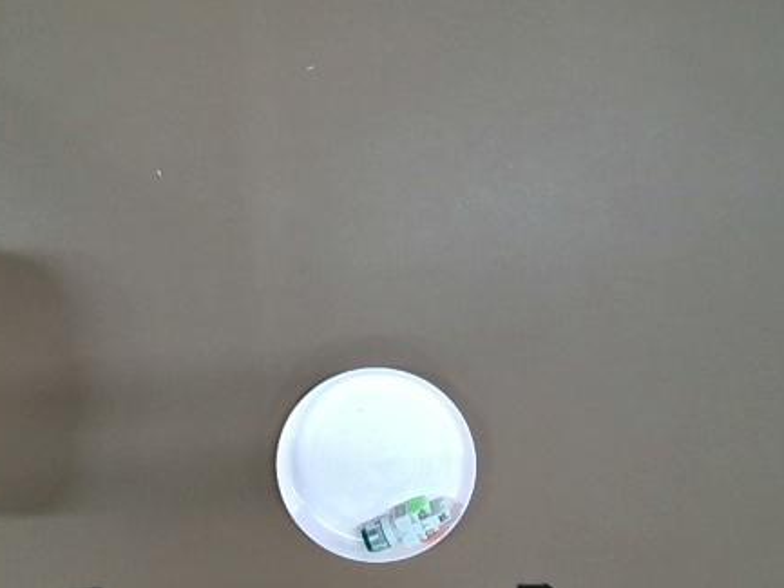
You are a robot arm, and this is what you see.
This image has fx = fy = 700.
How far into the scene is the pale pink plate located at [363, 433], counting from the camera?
65.8 centimetres

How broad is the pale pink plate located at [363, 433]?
18.5 centimetres

